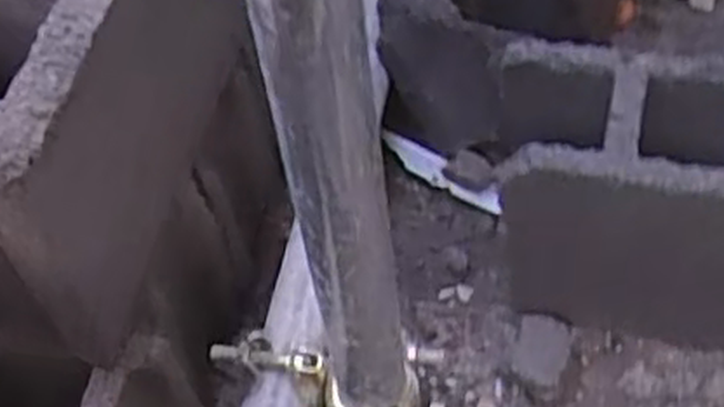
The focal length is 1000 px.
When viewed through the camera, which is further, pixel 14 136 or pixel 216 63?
pixel 216 63

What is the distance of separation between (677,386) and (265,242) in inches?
14.46

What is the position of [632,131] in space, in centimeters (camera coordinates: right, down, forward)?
(18.8, -5.0, 69.2)

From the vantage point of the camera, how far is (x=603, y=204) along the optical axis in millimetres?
667

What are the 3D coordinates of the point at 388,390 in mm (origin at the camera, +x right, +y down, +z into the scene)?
(18, 123, 659)

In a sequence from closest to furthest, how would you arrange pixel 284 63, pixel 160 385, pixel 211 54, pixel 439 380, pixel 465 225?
pixel 284 63 → pixel 160 385 → pixel 211 54 → pixel 439 380 → pixel 465 225

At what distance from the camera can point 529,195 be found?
68.5 centimetres

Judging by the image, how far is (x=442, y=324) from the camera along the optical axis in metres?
0.811

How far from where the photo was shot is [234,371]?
794mm

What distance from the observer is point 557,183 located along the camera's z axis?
66.8 cm

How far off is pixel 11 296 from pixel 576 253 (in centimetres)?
38.7

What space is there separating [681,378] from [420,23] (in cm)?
35.3

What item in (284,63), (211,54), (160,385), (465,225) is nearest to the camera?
(284,63)

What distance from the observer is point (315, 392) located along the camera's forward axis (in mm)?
679

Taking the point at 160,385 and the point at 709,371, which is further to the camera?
the point at 709,371

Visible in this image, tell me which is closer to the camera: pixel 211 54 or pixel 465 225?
pixel 211 54

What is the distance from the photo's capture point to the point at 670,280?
719 mm

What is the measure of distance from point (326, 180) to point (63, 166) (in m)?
0.122

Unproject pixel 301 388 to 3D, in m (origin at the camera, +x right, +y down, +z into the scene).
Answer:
(-0.040, 0.122, 0.661)

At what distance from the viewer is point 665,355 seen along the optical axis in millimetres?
771

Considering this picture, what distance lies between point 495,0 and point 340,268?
436 mm

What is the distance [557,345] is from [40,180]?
0.447m

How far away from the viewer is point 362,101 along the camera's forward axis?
0.452m
